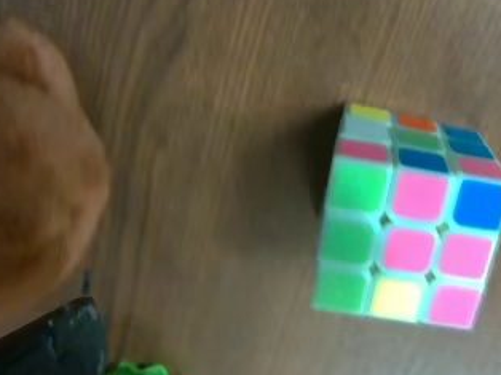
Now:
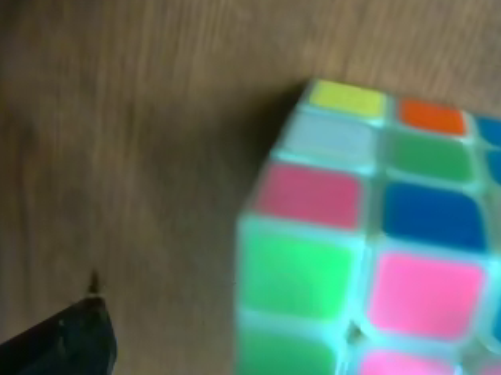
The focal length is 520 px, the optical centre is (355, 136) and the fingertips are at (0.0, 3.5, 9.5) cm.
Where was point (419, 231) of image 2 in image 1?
[417, 164]
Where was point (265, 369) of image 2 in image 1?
[337, 242]
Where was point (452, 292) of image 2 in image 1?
[433, 192]
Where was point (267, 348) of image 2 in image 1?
[339, 229]
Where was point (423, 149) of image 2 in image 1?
[415, 136]
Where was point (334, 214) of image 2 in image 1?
[376, 157]
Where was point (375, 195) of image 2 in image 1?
[394, 152]
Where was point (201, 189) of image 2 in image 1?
[271, 174]
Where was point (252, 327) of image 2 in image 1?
[333, 217]
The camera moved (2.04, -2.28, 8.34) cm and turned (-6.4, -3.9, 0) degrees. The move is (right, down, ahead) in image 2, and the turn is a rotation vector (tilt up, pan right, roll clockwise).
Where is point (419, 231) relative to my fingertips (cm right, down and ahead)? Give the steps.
In image 1: (417, 164)
Lens distortion: small
Without the rotation = (417, 164) rotated by (6.4, 3.9, 0) degrees = (453, 106)
Parallax in y = 106 - 231 = -125 px
Pixels from centre = 106 - 136 = -30 px
Depth = (focal length · move down - pixels from centre · move ahead) / parallax = (520 · (-2.28) - (-30) · 8.34) / (-125) = (-1185.6 - (-250.2)) / (-125) = -935.4 / (-125) = 7.5 cm
Right of the camera = (x - centre x) · depth / focal length = (419 - 355) · 7.5 / 520 = 0.9 cm
Down from the camera = (y - centre y) · depth / focal length = (231 - 136) · 7.5 / 520 = 1.4 cm
From the fingertips = (right, down, depth) - fingertips = (0.9, 1.4, 7.5) - (0.0, 3.5, 9.5) = (0.9, -2.1, -2.0) cm
Between the fingers? no
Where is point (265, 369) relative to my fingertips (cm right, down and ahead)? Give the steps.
In image 1: (337, 242)
Lens distortion: small
Without the rotation = (337, 242) rotated by (6.4, 3.9, 0) degrees = (372, 183)
Parallax in y = 183 - 369 = -186 px
Pixels from centre = 183 - 136 = 47 px
Depth = (focal length · move down - pixels from centre · move ahead) / parallax = (520 · (-2.28) - 47 · 8.34) / (-186) = (-1185.6 - 391.98) / (-186) = -1577.58 / (-186) = 8.5 cm
Right of the camera = (x - centre x) · depth / focal length = (265 - 355) · 8.5 / 520 = -1.5 cm
Down from the camera = (y - centre y) · depth / focal length = (369 - 136) · 8.5 / 520 = 3.8 cm
From the fingertips = (right, down, depth) - fingertips = (-1.5, 3.8, 8.5) - (0.0, 3.5, 9.5) = (-1.5, 0.3, -1.0) cm
Between the fingers? yes
